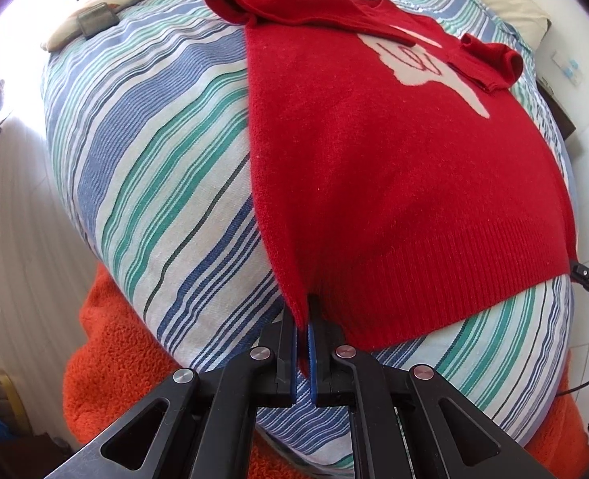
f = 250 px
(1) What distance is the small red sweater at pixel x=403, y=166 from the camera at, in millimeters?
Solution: It's about 121 millimeters away.
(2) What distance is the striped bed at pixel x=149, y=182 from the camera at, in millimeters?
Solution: It's about 117 millimeters away.
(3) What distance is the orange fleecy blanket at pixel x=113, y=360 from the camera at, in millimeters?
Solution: It's about 134 millimeters away.
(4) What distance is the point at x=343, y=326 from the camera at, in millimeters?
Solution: It's about 100 millimeters away.
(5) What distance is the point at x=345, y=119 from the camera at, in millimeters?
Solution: It's about 127 millimeters away.
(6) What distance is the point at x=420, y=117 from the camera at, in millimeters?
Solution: It's about 140 millimeters away.
